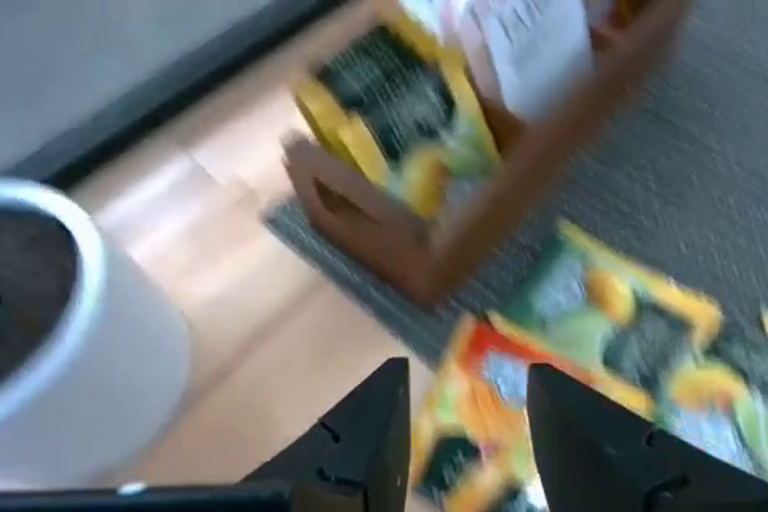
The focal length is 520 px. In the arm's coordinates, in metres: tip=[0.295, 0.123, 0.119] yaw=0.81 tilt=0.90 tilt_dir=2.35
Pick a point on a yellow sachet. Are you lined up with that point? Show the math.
Yellow sachet: pixel (394, 119)
Going straight down, the gripper lands at: (447, 488)
Error right in the picture ≈ -0.022 m
Error up in the picture ≈ 0.120 m
Picture right, in the arm's axes = (cos(yaw), sin(yaw)) = (cos(0.81), sin(0.81)) = (0.689, 0.724)
Picture up, in the arm's axes = (-sin(yaw), cos(yaw)) = (-0.724, 0.689)
Move = error right × picture right + error up × picture up = -0.022 × (0.689, 0.724) + 0.120 × (-0.724, 0.689) = (-0.102, 0.067) m
New position = tip + move = (0.295, 0.123) + (-0.102, 0.067) = (0.193, 0.190) m
Distance to move = √((-0.102)² + 0.067²) = 0.122 m
Lined up (within 0.02 m)? 0.122 ≥ 0.02, so no
